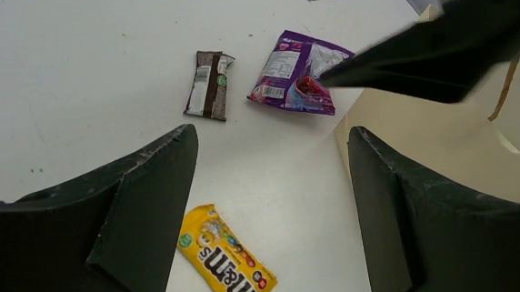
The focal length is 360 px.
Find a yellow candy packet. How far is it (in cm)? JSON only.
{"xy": [239, 278], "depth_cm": 40.2}
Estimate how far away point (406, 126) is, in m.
0.368
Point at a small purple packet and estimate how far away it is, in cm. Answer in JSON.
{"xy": [287, 85], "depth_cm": 54.2}
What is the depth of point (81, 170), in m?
0.443
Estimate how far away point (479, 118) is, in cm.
28.6
